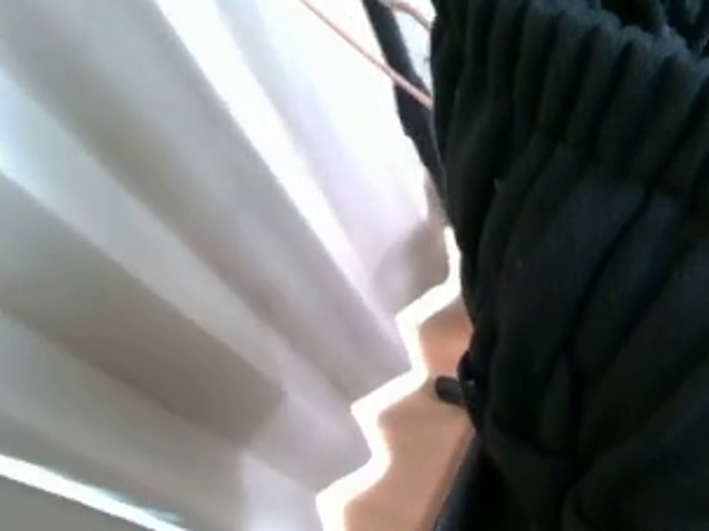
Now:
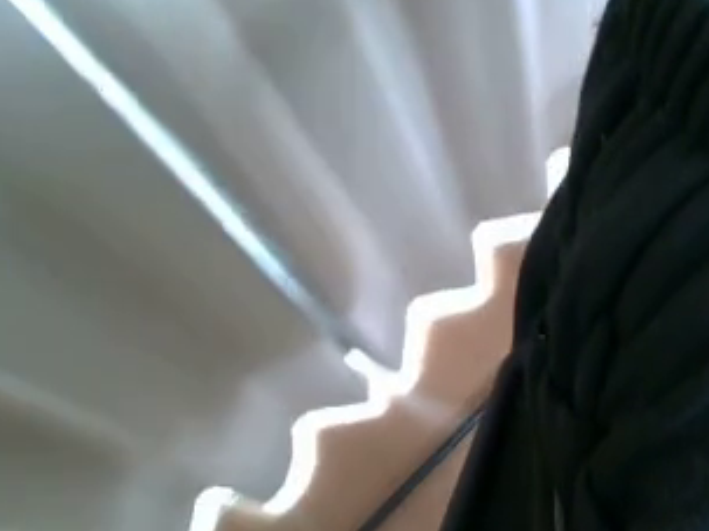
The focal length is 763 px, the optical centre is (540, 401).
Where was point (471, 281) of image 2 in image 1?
[366, 453]
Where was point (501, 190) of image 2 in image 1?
[363, 364]
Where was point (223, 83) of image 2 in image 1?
[60, 385]
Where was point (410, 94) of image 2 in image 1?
[241, 323]
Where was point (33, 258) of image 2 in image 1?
out of view
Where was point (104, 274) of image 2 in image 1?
out of view
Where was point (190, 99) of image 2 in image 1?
[33, 413]
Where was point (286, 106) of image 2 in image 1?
[129, 378]
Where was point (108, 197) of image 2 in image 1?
out of view
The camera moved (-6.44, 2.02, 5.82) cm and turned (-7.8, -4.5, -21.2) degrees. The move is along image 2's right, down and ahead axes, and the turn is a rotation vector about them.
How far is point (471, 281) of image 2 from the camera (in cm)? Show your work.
In image 1: (366, 453)
Lens distortion: small
Without the rotation = (366, 453) rotated by (7.8, 4.5, 21.2) degrees = (438, 296)
Parallax in x = 438 - 471 = -33 px
Pixels from centre = 438 - 540 = -102 px
Depth = (focal length · move right - pixels from centre · move ahead) / parallax = (763 · (-6.44) - (-102) · 5.82) / (-33) = (-4913.72 - (-593.64)) / (-33) = -4320.08 / (-33) = 130.9 cm
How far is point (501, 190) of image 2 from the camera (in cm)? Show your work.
In image 1: (363, 364)
Lens distortion: small
Without the rotation = (363, 364) rotated by (7.8, 4.5, 21.2) degrees = (465, 211)
Parallax in x = 465 - 501 = -36 px
Pixels from centre = 465 - 540 = -75 px
Depth = (focal length · move right - pixels from centre · move ahead) / parallax = (763 · (-6.44) - (-75) · 5.82) / (-36) = (-4913.72 - (-436.5)) / (-36) = -4477.22 / (-36) = 124.4 cm
